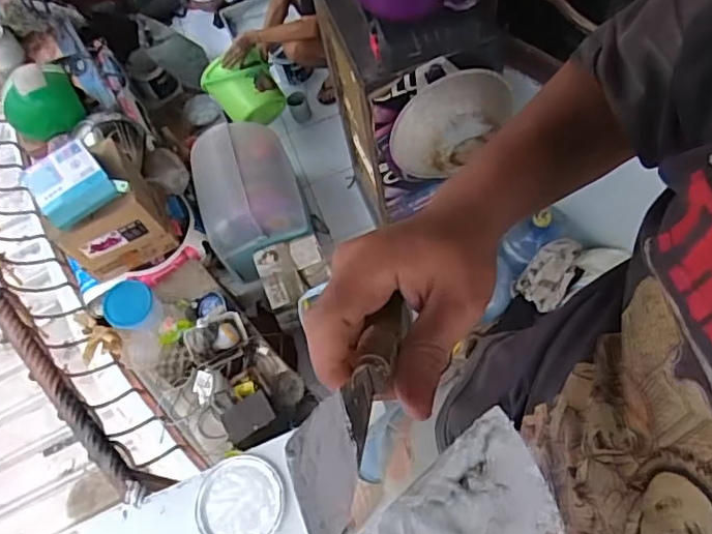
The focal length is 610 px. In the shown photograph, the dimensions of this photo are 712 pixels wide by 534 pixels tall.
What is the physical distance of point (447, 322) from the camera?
282 millimetres

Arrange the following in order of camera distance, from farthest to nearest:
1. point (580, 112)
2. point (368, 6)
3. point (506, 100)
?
point (506, 100) → point (368, 6) → point (580, 112)

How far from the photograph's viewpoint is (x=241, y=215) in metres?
2.065

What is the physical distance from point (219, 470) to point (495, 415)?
113.4 cm

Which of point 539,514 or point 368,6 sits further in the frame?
point 368,6

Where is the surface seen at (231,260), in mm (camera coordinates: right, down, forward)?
(-449, -27, 2230)

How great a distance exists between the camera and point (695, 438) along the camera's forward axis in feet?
0.815

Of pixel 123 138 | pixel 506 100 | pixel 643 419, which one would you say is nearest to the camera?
pixel 643 419

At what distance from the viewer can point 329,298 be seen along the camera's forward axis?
267 mm

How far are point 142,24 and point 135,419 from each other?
5.350 ft

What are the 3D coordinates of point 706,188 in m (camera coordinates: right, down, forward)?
(0.135, -0.030, 0.225)

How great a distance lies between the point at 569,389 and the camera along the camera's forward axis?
0.341m

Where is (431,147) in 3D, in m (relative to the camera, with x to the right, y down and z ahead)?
(0.180, -0.287, 1.429)

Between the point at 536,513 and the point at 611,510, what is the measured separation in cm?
7.0

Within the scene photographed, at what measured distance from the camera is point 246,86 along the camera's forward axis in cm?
231.6

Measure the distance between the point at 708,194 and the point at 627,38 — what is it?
0.161 m

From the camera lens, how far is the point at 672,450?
0.261m

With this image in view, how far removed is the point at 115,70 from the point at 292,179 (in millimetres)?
842

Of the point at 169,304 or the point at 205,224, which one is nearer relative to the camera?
the point at 169,304

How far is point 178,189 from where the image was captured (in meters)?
2.204

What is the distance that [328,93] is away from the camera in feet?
8.671

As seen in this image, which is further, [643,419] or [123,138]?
[123,138]

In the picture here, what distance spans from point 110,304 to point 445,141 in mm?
1163
